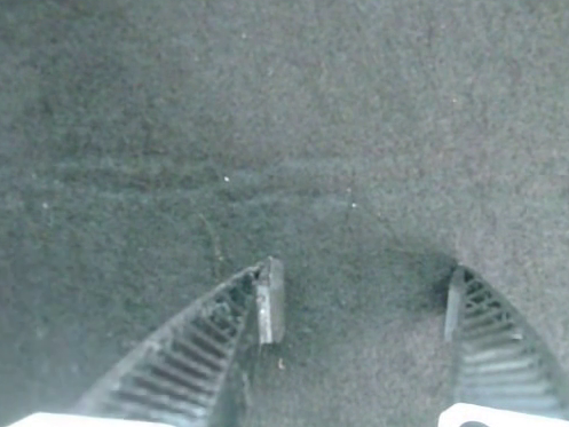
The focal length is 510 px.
Question: From this vantage point, how far off is the spot at pixel (538, 245), in centimeters? Leave out the unit.
Answer: 13.5

Question: So how far away from us is the spot at pixel (290, 28) in this picture, in centimeters? Leave out the unit.
Answer: 14.7

Question: What's nearer the camera in this picture, the spot at pixel (116, 409) or the spot at pixel (136, 169)?
Answer: spot at pixel (116, 409)

